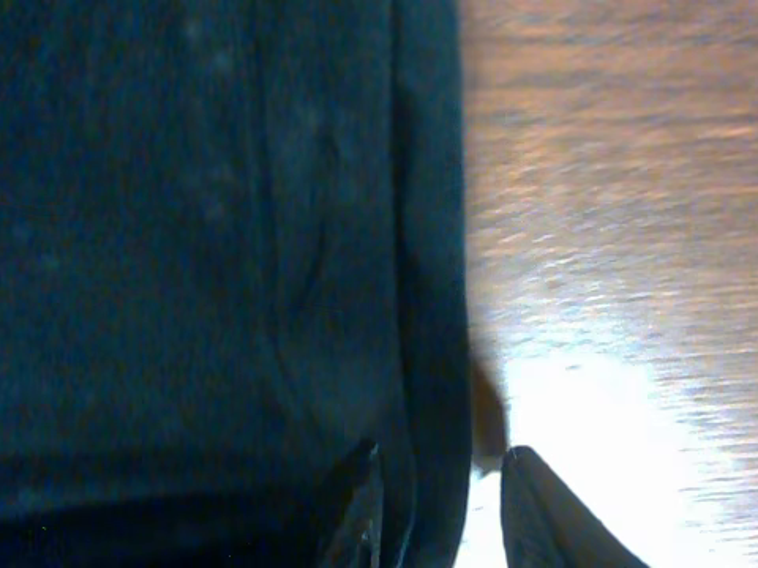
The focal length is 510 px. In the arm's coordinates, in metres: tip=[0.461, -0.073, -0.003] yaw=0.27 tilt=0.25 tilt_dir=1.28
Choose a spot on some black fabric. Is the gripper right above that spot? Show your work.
Black fabric: pixel (204, 305)
Going straight down, the gripper lands at: (438, 464)
Offset right in the picture ≈ -0.039 m
Offset up in the picture ≈ 0.032 m
Picture right, in the arm's axes = (cos(yaw), sin(yaw)) = (cos(0.27), sin(0.27)) = (0.964, 0.267)
Picture up, in the arm's axes = (-sin(yaw), cos(yaw)) = (-0.267, 0.964)
Move = offset right · picture right + offset up · picture up = -0.039 · (0.964, 0.267) + 0.032 · (-0.267, 0.964) = (-0.046, 0.020) m
Target = tip + move = (0.461, -0.073) + (-0.046, 0.020) = (0.415, -0.053) m
Length of the move = √((-0.046)² + 0.020²) = 0.050 m
Lined up (within 0.02 m)? 0.050 ≥ 0.02, so no
